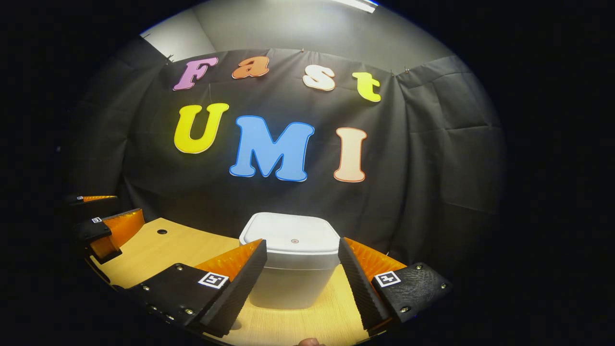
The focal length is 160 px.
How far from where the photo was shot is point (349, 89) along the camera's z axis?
0.695 meters

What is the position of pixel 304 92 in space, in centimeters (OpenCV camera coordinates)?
(0.1, -47.4, 66.1)

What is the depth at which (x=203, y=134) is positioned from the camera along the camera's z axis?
23.73 inches

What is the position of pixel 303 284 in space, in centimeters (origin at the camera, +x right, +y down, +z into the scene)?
(-0.2, 25.0, 24.4)

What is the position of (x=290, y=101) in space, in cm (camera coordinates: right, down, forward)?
(-6.8, -40.9, 65.4)

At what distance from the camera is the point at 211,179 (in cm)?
62.4

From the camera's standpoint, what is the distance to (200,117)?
59.2 cm

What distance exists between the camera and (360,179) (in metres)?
0.729

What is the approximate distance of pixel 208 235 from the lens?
0.558 metres

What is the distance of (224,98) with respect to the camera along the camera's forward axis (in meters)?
0.604

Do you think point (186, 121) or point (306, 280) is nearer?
point (306, 280)

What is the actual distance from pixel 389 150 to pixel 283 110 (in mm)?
595

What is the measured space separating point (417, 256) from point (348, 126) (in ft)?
2.903

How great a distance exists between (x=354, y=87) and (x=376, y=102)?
0.534 ft

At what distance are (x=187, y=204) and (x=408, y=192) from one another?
1182 millimetres

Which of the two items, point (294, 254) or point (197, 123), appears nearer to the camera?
point (294, 254)

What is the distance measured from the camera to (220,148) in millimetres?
622

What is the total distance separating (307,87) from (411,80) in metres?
0.699

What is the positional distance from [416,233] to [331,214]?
1.642 feet

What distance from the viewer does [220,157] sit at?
625 millimetres

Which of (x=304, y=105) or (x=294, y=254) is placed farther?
(x=304, y=105)
